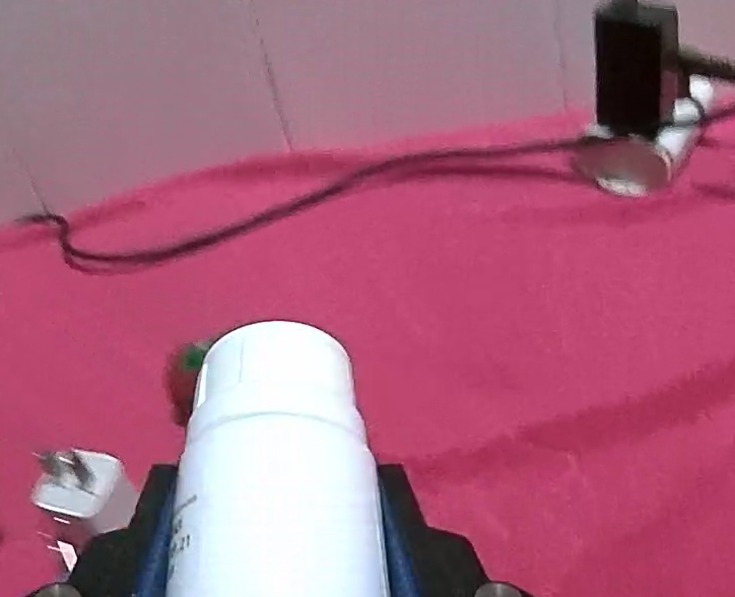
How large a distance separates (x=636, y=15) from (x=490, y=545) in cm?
25.0

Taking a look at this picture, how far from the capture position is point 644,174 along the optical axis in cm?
30.8

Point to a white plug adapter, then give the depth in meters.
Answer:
(80, 495), 0.182 meters

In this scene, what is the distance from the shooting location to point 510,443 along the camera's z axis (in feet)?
0.686

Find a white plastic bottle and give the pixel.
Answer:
(273, 445)

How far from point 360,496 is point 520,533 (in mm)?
105

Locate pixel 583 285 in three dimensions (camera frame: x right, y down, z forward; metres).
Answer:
(0.096, -0.006, 0.266)

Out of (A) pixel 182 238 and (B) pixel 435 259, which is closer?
(B) pixel 435 259

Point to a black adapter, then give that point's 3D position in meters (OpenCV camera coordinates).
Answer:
(633, 69), at (0.137, -0.114, 0.281)

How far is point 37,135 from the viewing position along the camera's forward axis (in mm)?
393

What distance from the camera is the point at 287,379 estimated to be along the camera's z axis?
10.9cm

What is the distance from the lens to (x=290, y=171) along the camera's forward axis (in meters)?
0.396

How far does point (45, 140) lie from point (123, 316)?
0.184 metres

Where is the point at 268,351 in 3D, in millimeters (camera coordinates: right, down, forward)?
(-18, 10, 114)

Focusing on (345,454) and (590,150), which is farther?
(590,150)

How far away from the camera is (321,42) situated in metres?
0.375

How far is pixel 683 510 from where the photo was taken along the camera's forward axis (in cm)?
17.4

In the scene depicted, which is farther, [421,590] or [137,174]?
[137,174]

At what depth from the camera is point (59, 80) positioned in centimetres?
37.2
